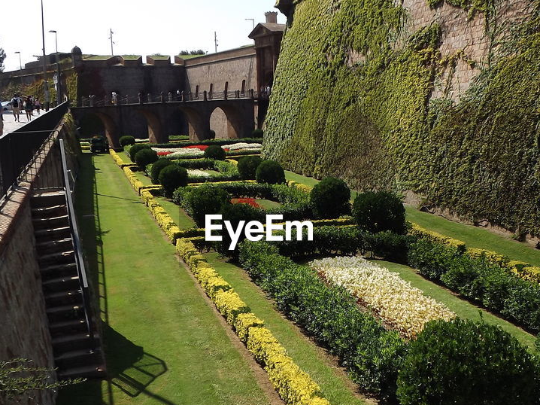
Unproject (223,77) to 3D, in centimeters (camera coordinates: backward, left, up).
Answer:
(-5187, 390, 1079)

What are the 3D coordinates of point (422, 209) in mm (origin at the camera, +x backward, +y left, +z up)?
(-17677, -4714, -219)

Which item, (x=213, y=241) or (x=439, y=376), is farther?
(x=213, y=241)

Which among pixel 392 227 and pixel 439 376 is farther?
pixel 392 227

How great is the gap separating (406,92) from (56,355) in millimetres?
14743

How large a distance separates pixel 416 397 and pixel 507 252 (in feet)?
28.2

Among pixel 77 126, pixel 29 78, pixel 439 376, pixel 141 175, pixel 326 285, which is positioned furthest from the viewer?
pixel 29 78

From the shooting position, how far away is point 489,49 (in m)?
16.0

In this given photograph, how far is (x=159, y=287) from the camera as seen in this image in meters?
12.2

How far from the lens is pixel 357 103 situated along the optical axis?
2342cm

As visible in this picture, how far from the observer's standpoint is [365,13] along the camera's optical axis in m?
23.7

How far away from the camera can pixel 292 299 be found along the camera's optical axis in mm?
10216

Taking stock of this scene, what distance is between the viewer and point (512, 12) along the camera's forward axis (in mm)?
15304

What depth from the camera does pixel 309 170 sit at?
87.5 feet

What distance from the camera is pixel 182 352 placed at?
29.9 feet

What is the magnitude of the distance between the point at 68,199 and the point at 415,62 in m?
12.9

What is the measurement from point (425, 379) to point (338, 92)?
2076cm

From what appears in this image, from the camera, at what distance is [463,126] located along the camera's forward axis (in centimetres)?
1644

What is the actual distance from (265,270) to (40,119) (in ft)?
33.0

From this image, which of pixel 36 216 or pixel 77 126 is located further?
pixel 77 126

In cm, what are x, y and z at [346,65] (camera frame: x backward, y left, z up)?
(-2506, -331, 586)

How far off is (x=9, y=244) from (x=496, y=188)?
38.0 ft

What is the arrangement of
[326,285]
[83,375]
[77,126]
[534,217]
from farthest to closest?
[77,126] > [534,217] > [326,285] > [83,375]
